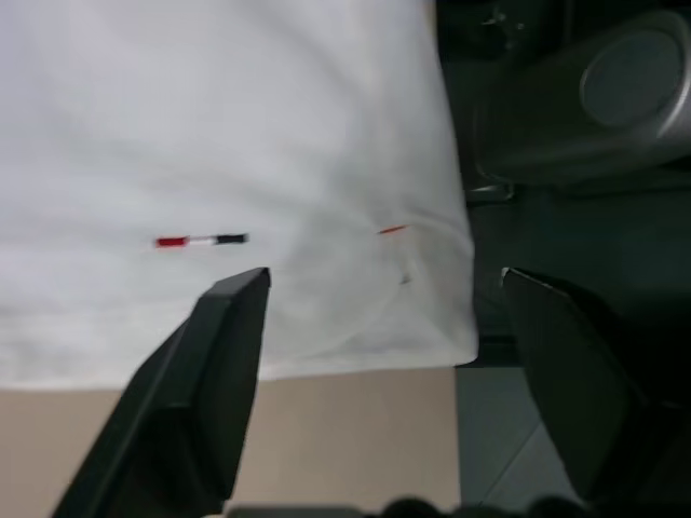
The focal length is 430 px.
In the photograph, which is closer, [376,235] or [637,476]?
[637,476]

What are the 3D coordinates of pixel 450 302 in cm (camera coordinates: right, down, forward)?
(3.5, 1.5, 14.0)

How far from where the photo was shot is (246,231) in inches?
5.73

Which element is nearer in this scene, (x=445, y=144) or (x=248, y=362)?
(x=248, y=362)

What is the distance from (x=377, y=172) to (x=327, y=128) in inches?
0.85

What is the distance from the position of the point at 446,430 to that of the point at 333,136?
4.17 inches

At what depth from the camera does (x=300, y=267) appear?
0.14 m

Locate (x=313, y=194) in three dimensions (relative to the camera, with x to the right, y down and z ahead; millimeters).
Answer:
(-10, -21, 140)

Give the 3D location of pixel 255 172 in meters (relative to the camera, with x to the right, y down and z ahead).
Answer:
(-0.030, -0.029, 0.143)

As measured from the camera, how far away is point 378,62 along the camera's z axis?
13.2cm

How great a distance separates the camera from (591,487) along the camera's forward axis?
0.07m

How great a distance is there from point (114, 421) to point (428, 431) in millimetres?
111

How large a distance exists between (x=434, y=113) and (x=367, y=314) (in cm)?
6.8

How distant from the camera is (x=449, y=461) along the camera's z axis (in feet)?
0.47

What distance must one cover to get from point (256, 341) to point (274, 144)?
74 mm

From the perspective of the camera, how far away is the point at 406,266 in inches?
5.45

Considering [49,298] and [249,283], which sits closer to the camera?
[249,283]

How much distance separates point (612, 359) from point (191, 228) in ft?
0.43

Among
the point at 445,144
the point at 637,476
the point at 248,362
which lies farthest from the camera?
the point at 445,144

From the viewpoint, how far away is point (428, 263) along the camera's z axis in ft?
0.45

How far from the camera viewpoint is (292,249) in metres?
0.14

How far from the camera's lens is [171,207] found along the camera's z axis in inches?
5.87

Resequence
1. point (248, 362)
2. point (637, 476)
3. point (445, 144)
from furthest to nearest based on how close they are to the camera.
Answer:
point (445, 144) → point (248, 362) → point (637, 476)
